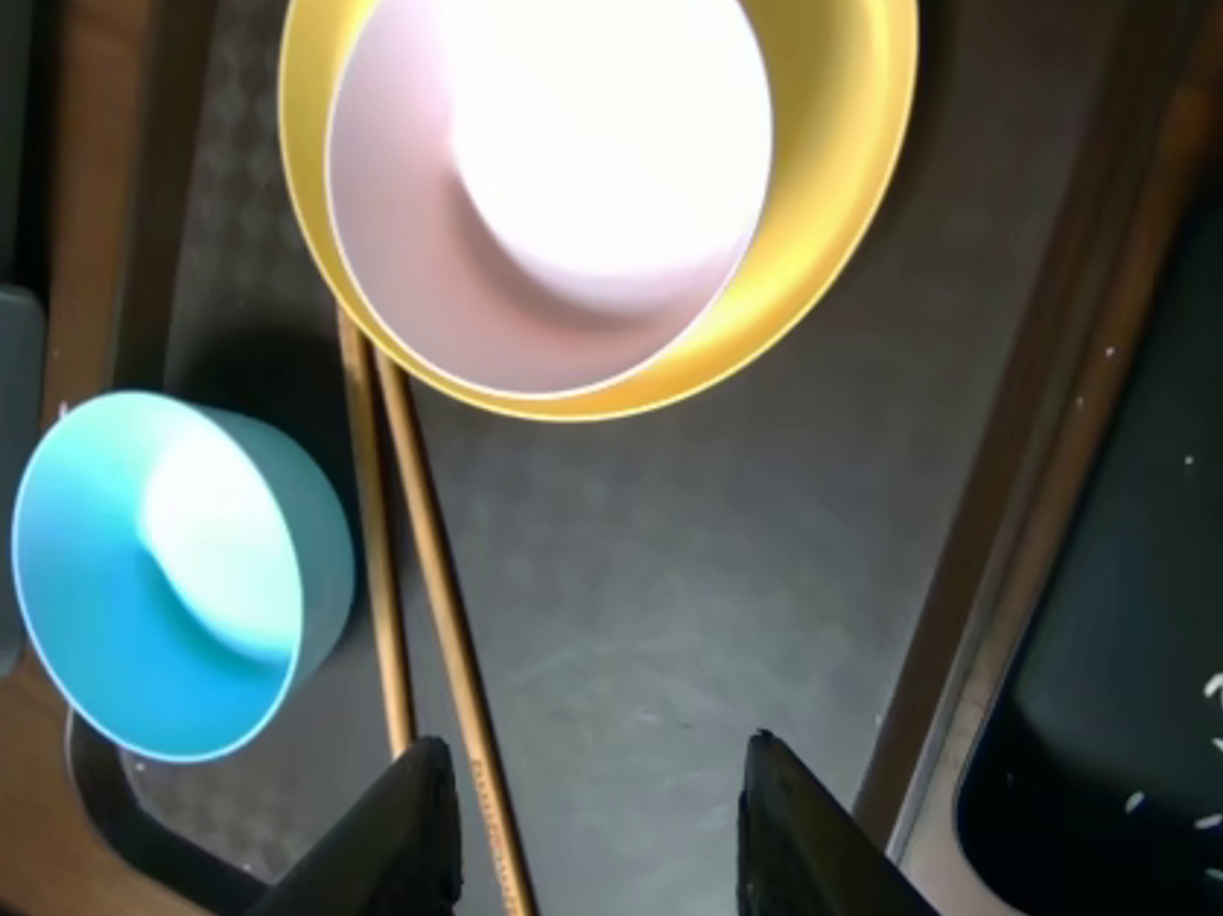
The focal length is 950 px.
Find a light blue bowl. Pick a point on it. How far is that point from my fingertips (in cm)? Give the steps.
Where the fingertips would meet: pixel (584, 818), depth: about 9.5 cm
Light blue bowl: pixel (182, 552), depth: about 35.2 cm
Ahead = object depth - fingertip depth = 35.2 - 9.5 = 25.7 cm
Right of the fingertips: about -15.0 cm
Down from the fingertips: about -0.4 cm
Total distance = sqrt(ahead^2 + right^2 + down^2) = sqrt(25.7^2 + (-15.0)^2 + (-0.4)^2) = 29.8 cm
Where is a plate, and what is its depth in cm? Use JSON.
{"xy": [833, 4], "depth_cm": 24.1}
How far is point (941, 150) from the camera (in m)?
0.243
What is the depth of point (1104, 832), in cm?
25.0
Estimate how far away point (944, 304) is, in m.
0.248
